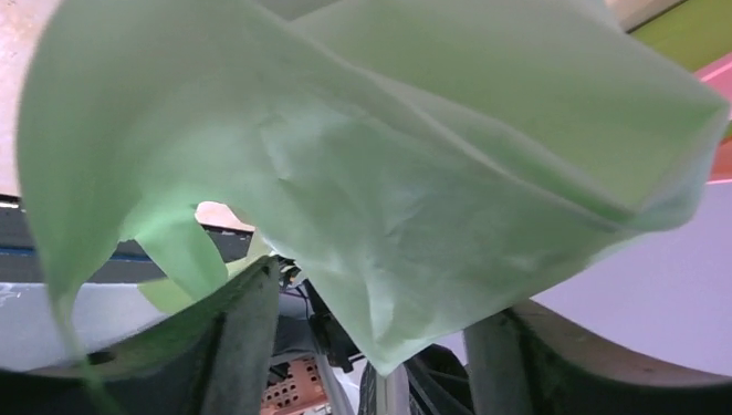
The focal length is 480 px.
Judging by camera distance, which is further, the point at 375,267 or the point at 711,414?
the point at 375,267

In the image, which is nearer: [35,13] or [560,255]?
[560,255]

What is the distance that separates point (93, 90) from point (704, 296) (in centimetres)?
86.3

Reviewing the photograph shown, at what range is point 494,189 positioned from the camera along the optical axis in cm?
8.8

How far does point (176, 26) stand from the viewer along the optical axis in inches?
3.85

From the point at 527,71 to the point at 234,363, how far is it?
8.5 centimetres

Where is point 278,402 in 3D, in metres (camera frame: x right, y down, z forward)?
(-0.186, 0.412, 1.013)

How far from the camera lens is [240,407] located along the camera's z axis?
0.101 metres

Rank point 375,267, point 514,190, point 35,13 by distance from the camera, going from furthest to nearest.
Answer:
1. point 35,13
2. point 375,267
3. point 514,190

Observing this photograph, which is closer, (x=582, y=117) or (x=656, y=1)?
(x=582, y=117)

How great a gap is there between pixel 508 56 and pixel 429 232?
0.041 metres

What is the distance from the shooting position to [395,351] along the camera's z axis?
4.88 inches

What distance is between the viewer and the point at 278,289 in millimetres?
140

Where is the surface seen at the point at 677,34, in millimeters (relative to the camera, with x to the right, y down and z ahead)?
(260, -144, 393)

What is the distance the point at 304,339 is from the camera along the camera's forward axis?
89.5cm

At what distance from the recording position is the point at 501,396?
0.093 metres

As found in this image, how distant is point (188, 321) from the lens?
0.090 metres

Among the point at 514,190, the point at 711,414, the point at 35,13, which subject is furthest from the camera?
the point at 35,13

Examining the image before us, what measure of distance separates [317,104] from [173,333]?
0.050 meters

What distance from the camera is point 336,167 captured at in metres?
0.099

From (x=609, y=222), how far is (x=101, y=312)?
0.600m

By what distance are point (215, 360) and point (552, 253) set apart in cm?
6.5

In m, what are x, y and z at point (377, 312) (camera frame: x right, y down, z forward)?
(0.003, 0.026, 0.118)
